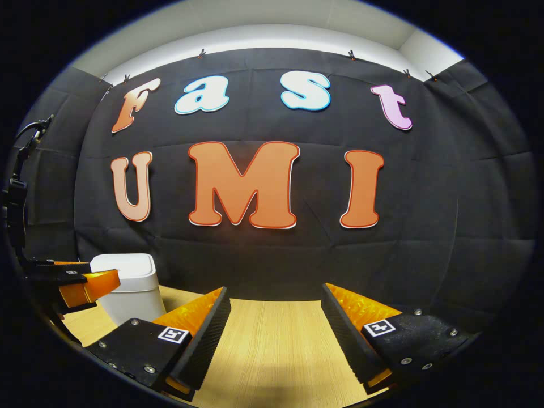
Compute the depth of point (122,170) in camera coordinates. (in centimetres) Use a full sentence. From where the picture was taken, point (122,170) is about 60.1cm away.
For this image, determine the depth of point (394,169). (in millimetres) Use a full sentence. Point (394,169) sits 617mm from the camera.
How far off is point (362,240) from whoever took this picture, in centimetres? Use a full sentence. Point (362,240) has a depth from the camera of 65.5cm.
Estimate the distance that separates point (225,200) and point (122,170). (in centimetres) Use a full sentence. A string stretched from point (225,200) to point (122,170) would measure 51.0cm.
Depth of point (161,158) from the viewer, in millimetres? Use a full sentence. Measured from the camera, point (161,158) is 611mm away.
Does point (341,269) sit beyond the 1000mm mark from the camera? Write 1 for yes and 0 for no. 0
